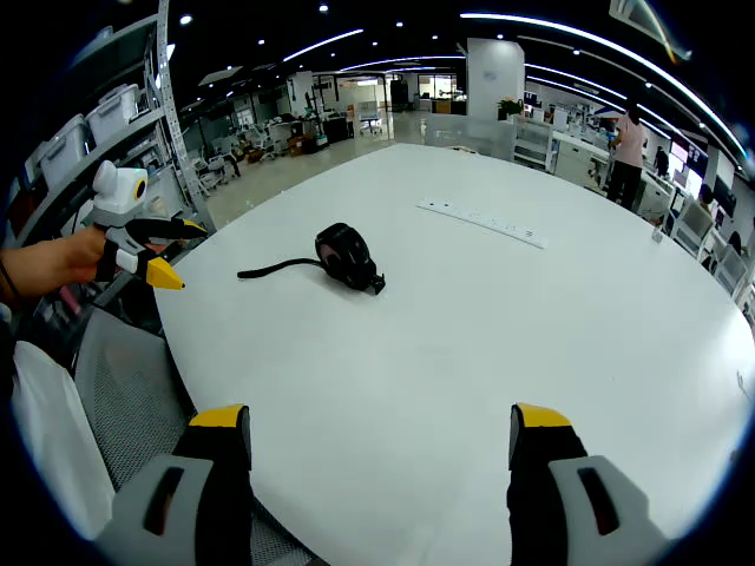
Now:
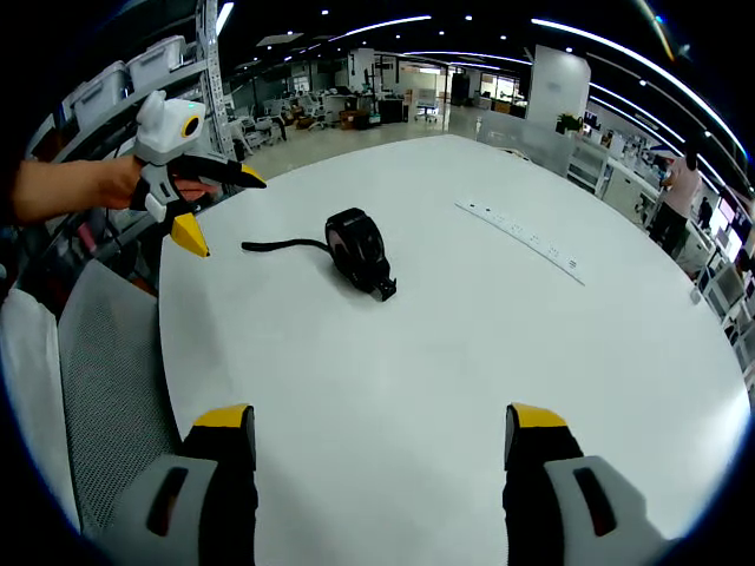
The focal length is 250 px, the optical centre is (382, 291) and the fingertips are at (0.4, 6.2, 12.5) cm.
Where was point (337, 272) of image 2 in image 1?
[332, 280]
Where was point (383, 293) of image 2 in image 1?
[375, 287]
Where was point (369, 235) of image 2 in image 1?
[356, 241]
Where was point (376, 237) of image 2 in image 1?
[362, 242]
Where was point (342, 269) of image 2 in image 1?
[336, 275]
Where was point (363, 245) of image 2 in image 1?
[353, 251]
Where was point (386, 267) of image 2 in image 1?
[373, 266]
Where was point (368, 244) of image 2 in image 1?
[356, 249]
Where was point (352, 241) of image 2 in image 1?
[342, 249]
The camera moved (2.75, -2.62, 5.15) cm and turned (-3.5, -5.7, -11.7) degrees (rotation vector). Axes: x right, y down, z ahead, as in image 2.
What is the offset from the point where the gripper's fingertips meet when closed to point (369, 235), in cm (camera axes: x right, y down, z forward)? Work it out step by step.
Match in image 1: (356, 241)
Lens distortion: small
Without the rotation = (356, 241) rotated by (3.5, 5.7, 11.7) degrees = (393, 223)
Disparity in x = 393 - 369 = 24 px
Pixels from centre = 393 - 382 = 11 px
Depth = (focal length × move right - pixels from centre × move ahead) / disparity = (250 × 2.75 - 11 × 5.15) / 24 = (687.5 - 56.65) / 24 = 630.85 / 24 = 26.3 cm
Right of the camera ≈ -1.3 cm
Down from the camera ≈ -6.1 cm
From the fingertips = (right, down, depth) - fingertips = (-1.3, -6.1, 26.3) - (0.4, 6.2, 12.5) = (-1.7, -12.3, 13.8) cm
Would closing now pinch that exact spot? no
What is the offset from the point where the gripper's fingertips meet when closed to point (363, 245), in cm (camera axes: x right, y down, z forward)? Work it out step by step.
Match in image 1: (353, 251)
Lens distortion: small
Without the rotation = (353, 251) rotated by (3.5, 5.7, 11.7) degrees = (388, 233)
Disparity in x = 388 - 363 = 25 px
Pixels from centre = 388 - 382 = 6 px
Depth = (focal length × move right - pixels from centre × move ahead) / disparity = (250 × 2.75 - 6 × 5.15) / 25 = (687.5 - 30.9) / 25 = 656.6 / 25 = 26.3 cm
Right of the camera = (x - centre x) × depth / focal length = (363 - 382) × 26.3 / 250 = -2.0 cm
Down from the camera = (y - centre y) × depth / focal length = (245 - 291) × 26.3 / 250 = -4.8 cm
From the fingertips = (right, down, depth) - fingertips = (-2.0, -4.8, 26.3) - (0.4, 6.2, 12.5) = (-2.4, -11.0, 13.8) cm
Would closing now pinch that exact spot? no
